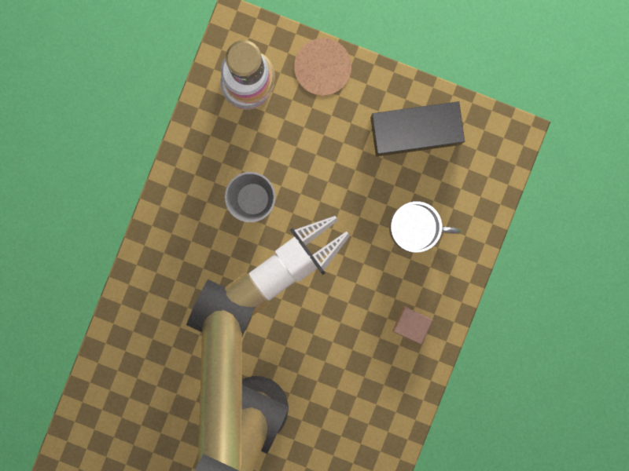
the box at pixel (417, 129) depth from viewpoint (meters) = 2.5
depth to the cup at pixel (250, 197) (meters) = 2.5
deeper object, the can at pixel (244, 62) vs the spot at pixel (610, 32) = spot at pixel (610, 32)
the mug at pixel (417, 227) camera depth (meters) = 2.5
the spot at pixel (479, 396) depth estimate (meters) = 3.2
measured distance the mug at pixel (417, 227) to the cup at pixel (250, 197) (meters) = 0.3
